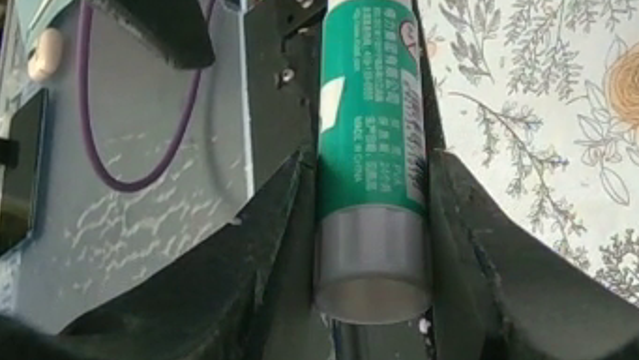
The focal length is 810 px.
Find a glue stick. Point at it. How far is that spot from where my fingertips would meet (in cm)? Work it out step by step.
Where the fingertips would meet: pixel (374, 167), depth ~ 14.9 cm
Glue stick: pixel (373, 282), depth ~ 12.4 cm
Forward = object depth - fingertip depth = 12.4 - 14.9 = -2.5 cm
Right of the fingertips ~ 0.0 cm
Down from the fingertips ~ 1.4 cm
Straight-line distance = sqrt(forward**2 + right**2 + down**2) = sqrt((-2.5)**2 + 0.0**2 + 1.4**2) = 2.9 cm
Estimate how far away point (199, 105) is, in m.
0.62
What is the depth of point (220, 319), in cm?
7.4
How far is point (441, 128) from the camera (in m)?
0.44
